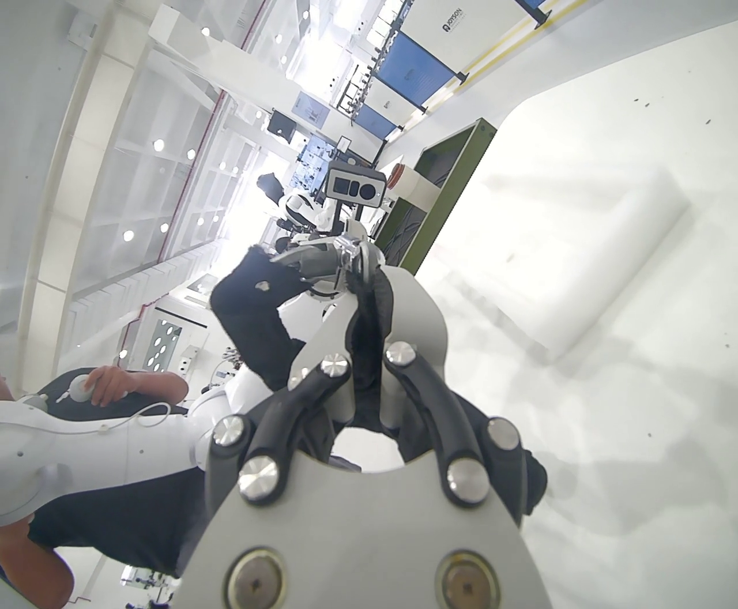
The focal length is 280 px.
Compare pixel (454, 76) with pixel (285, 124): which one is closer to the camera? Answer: pixel (454, 76)
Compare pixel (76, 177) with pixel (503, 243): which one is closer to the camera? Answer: pixel (503, 243)
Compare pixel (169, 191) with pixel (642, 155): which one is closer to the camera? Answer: pixel (642, 155)
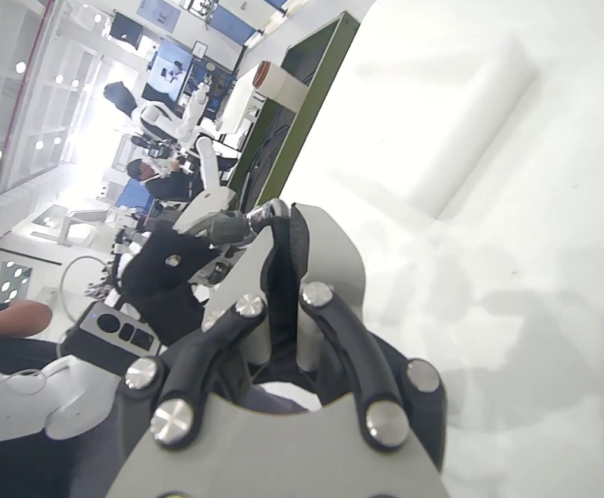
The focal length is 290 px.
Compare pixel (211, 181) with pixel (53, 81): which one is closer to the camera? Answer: pixel (211, 181)
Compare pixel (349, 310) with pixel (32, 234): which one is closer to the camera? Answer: pixel (349, 310)
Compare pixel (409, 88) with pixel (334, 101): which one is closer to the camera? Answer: pixel (409, 88)
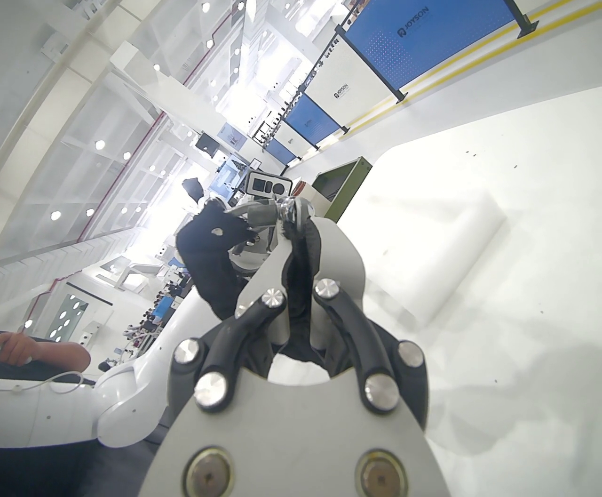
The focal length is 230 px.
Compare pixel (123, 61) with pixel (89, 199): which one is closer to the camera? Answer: pixel (123, 61)
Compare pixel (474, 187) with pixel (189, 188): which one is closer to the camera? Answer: pixel (474, 187)
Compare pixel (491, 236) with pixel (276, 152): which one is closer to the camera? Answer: pixel (491, 236)
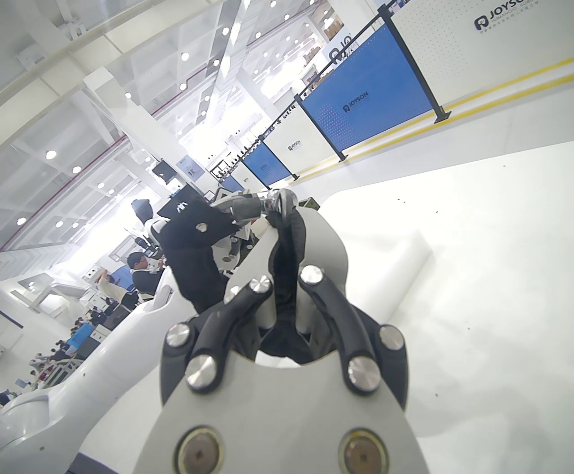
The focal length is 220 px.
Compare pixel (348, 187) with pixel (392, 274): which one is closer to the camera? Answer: pixel (392, 274)
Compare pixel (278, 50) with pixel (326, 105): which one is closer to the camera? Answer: pixel (326, 105)
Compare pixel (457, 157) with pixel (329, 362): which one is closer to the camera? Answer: pixel (329, 362)
